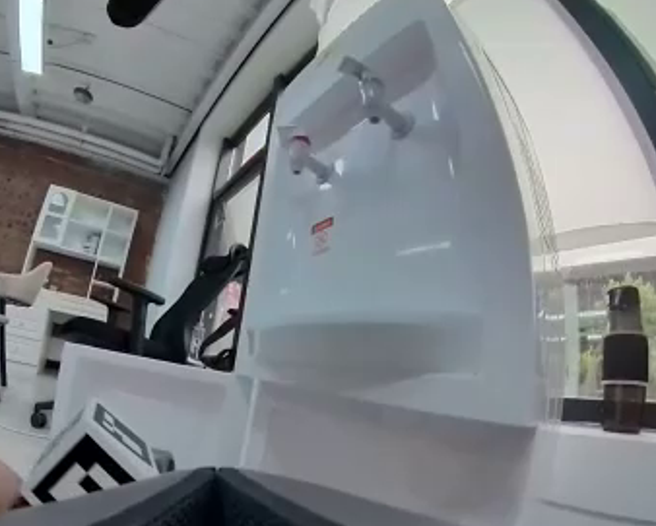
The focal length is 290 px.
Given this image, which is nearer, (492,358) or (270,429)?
(492,358)

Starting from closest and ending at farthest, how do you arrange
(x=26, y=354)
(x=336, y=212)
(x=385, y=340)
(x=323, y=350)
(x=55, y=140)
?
(x=385, y=340), (x=323, y=350), (x=336, y=212), (x=26, y=354), (x=55, y=140)

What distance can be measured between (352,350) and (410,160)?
7.13 inches

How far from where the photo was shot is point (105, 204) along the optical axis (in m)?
2.613

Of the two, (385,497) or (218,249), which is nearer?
(385,497)

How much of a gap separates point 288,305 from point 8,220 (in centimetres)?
366.6

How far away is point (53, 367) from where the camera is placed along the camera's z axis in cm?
196.4

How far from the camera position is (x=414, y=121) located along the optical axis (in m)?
0.291

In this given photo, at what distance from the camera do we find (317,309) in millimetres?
302

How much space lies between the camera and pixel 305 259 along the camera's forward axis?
1.135ft

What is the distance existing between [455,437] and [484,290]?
0.324 ft

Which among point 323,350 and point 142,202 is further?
point 142,202

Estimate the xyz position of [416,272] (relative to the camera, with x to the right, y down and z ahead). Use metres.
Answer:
(0.067, 0.006, 0.233)

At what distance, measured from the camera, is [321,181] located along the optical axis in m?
0.373

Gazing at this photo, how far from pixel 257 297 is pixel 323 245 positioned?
10.2 cm

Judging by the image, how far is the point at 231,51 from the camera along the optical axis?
7.015ft

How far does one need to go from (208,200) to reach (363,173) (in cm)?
256.8

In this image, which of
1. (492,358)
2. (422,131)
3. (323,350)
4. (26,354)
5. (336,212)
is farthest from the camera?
(26,354)

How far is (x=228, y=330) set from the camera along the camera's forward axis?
1.072 meters

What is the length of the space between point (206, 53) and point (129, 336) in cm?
250.8

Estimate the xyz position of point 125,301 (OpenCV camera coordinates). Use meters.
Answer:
(-2.131, 0.353, 2.581)

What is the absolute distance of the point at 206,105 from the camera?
2541mm

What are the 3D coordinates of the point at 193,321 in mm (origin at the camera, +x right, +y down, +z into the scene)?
(-623, 265, 1246)
